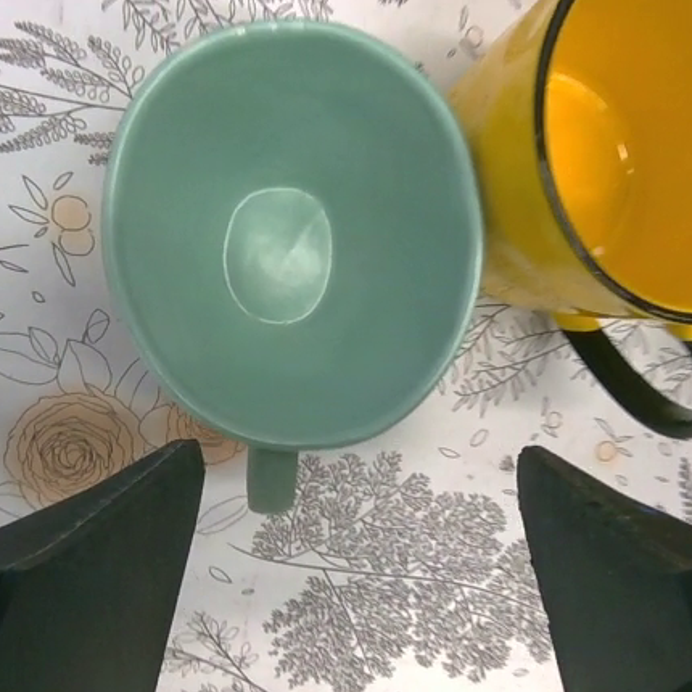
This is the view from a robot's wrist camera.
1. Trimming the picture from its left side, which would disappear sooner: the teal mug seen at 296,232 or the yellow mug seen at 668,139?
the teal mug
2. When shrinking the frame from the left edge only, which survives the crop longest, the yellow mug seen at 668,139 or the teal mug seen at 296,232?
the yellow mug
